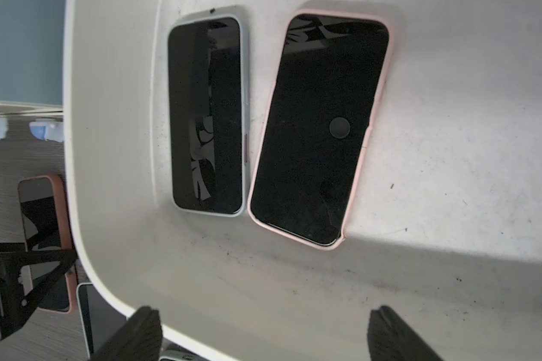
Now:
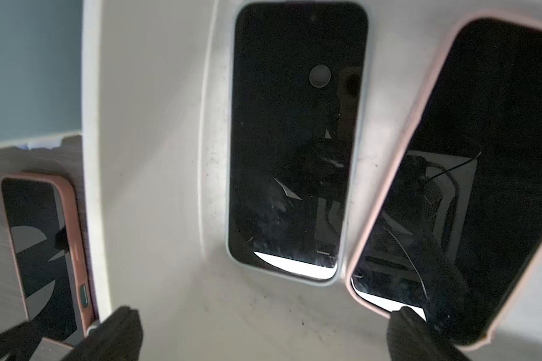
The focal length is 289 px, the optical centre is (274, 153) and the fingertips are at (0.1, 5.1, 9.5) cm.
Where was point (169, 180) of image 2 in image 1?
[126, 142]
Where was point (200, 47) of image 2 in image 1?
[147, 56]
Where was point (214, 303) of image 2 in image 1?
[162, 238]
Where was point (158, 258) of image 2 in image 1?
[116, 194]
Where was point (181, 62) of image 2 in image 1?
[131, 65]
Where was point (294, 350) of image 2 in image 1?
[219, 270]
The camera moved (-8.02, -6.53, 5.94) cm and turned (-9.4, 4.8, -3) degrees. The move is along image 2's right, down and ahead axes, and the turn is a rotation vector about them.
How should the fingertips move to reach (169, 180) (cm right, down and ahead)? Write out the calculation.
Same point in image 1: (126, 142)
Lens distortion: small
With the camera's turn undone = (126, 142) rotated by (9.4, -4.8, 3) degrees = (92, 83)
Disparity in y = 83 − 180 = -97 px
Pixels from centre = 83 − 153 = -70 px
Depth = (focal length × move down − pixels from centre × move ahead) / disparity = (289 × (-6.53) − (-70) × 5.94) / (-97) = (-1887.17 − (-415.8)) / (-97) = -1471.37 / (-97) = 15.2 cm
Right of the camera = (x − centre x) × depth / focal length = (169 − 274) × 15.2 / 289 = -5.5 cm
Down from the camera = (y − centre y) × depth / focal length = (180 − 153) × 15.2 / 289 = 1.4 cm
From the fingertips = (right, down, depth) − fingertips = (-5.5, 1.4, 15.2) − (0.1, 5.1, 9.5) = (-5.6, -3.7, 5.7) cm
Would the fingertips close on that exact spot? no
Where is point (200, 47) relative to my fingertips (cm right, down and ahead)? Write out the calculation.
Same point in image 1: (147, 56)
Lens distortion: small
With the camera's turn undone = (147, 56) rotated by (9.4, -4.8, 3) degrees = (113, -14)
Disparity in x = 113 − 200 = -87 px
Pixels from centre = 113 − 274 = -161 px
Depth = (focal length × move right − pixels from centre × move ahead) / disparity = (289 × (-8.02) − (-161) × 5.94) / (-87) = (-2317.78 − (-956.34)) / (-87) = -1361.44 / (-87) = 15.6 cm
Right of the camera ≈ -4.0 cm
Down from the camera ≈ -5.4 cm
From the fingertips = (right, down, depth) − fingertips = (-4.0, -5.4, 15.6) − (0.1, 5.1, 9.5) = (-4.1, -10.5, 6.1) cm
Would the fingertips close on that exact spot? no
